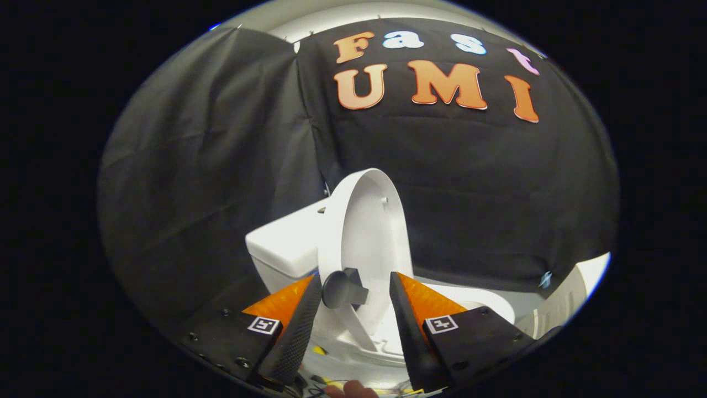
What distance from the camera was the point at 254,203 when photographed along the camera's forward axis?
3.011ft

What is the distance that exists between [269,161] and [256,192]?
0.779ft

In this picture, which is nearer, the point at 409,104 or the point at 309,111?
the point at 409,104

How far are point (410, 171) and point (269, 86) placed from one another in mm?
1140

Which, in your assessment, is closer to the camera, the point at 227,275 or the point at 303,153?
the point at 227,275

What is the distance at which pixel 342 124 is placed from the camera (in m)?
1.078

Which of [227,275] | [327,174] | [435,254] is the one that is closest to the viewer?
[227,275]

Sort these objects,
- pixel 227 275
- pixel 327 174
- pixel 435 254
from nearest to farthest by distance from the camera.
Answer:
pixel 227 275 → pixel 435 254 → pixel 327 174

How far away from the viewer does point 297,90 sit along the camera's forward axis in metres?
1.045

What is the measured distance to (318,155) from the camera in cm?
120.3

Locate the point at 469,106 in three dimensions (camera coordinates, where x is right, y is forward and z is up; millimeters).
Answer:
(569, 665, 590)

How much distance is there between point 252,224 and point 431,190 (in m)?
1.042

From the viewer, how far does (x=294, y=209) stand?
43.38 inches

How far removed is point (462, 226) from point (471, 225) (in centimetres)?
5.8

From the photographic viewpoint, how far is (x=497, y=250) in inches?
32.92

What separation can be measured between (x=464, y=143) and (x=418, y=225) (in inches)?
24.18

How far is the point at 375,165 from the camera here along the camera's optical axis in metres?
1.068

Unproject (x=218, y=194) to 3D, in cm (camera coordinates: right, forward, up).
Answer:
(-72.1, 72.2, 7.2)

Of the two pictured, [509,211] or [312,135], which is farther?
[312,135]

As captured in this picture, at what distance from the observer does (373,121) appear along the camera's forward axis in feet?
3.164

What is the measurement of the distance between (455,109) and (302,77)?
116.5 cm

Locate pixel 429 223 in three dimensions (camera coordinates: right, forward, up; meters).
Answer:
(0.421, 1.015, -0.112)

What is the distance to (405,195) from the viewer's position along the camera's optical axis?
1038mm
